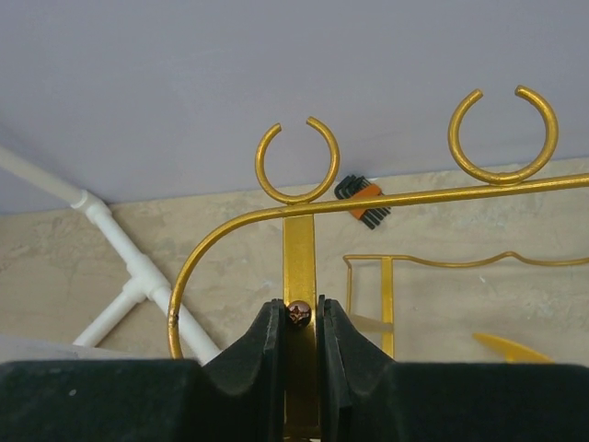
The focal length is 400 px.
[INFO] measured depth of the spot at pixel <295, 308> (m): 0.126
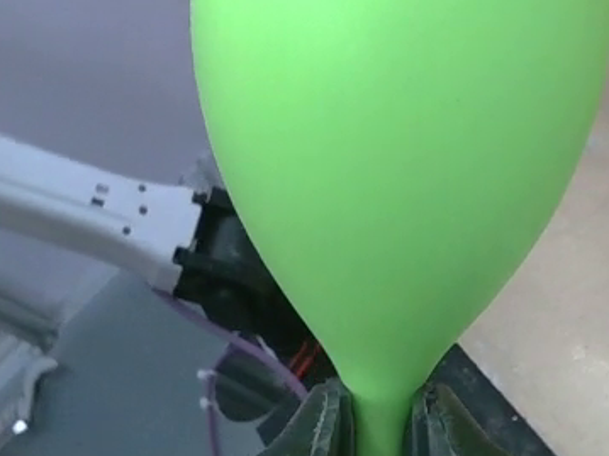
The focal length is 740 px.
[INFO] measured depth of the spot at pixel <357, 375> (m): 0.120
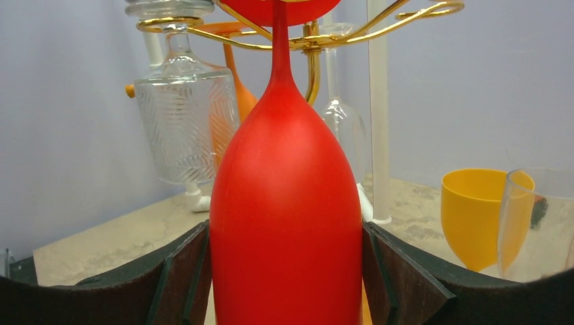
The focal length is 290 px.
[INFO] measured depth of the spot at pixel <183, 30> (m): 0.194
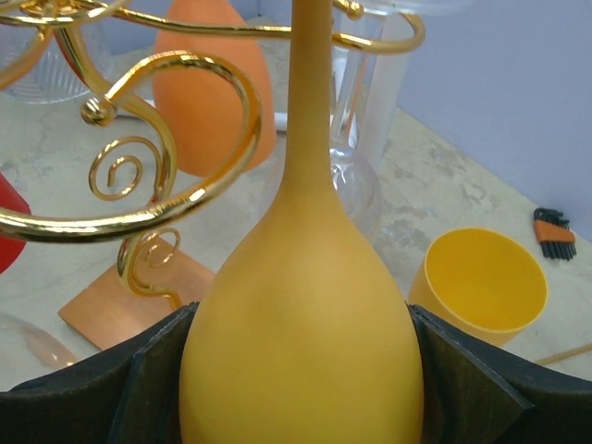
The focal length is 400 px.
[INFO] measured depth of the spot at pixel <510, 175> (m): 0.554
